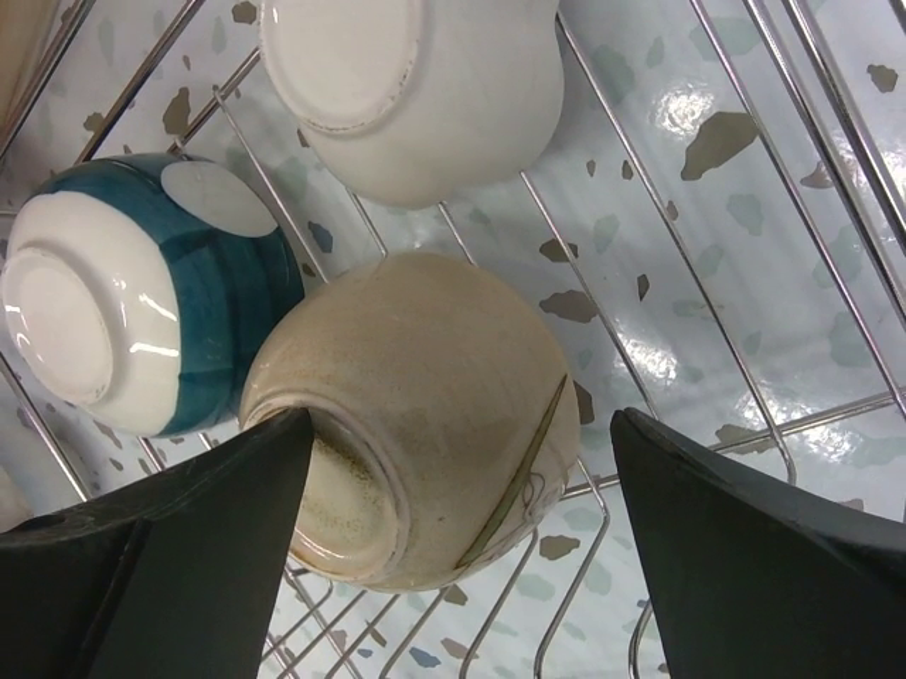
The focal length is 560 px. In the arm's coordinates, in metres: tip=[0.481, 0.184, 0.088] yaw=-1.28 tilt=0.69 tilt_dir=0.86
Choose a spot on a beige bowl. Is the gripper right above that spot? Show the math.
Beige bowl: at (432, 381)
Going straight down, the gripper lands at: (458, 415)
Error right in the picture ≈ -0.005 m
Error up in the picture ≈ 0.012 m
Picture right, in the arm's axes = (cos(yaw), sin(yaw)) = (cos(-1.28), sin(-1.28)) = (0.287, -0.958)
Picture up, in the arm's axes = (-sin(yaw), cos(yaw)) = (0.958, 0.287)
Move = error right × picture right + error up × picture up = -0.005 × (0.287, -0.958) + 0.012 × (0.958, 0.287) = (0.010, 0.008) m
Target = tip + move = (0.481, 0.184) + (0.010, 0.008) = (0.491, 0.192) m
Length of the move = √(0.010² + 0.008²) = 0.013 m
Lined up (within 0.02 m)? 0.013 < 0.02, so yes
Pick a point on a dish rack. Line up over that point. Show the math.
Dish rack: at (864, 170)
Going straight down, the gripper lands at: (458, 415)
Error right in the picture ≈ 0.093 m
Error up in the picture ≈ 0.063 m
Picture right, in the arm's axes = (cos(yaw), sin(yaw)) = (cos(-1.28), sin(-1.28)) = (0.287, -0.958)
Picture up, in the arm's axes = (-sin(yaw), cos(yaw)) = (0.958, 0.287)
Move = error right × picture right + error up × picture up = 0.093 × (0.287, -0.958) + 0.063 × (0.958, 0.287) = (0.087, -0.071) m
Target = tip + move = (0.481, 0.184) + (0.087, -0.071) = (0.568, 0.113) m
Length of the move = √(0.087² + (-0.071)²) = 0.112 m
Lined up already (within 0.02 m)? 0.112 ≥ 0.02, so no
